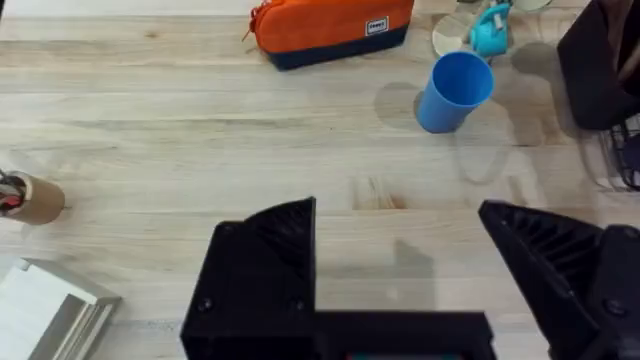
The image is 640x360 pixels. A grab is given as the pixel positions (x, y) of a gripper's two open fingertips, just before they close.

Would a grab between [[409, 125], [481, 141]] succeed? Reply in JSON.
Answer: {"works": false, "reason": "misses"}

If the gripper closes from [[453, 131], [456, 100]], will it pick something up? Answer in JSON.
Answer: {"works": true}

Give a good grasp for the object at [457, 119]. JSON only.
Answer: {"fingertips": [[412, 89], [476, 122]]}

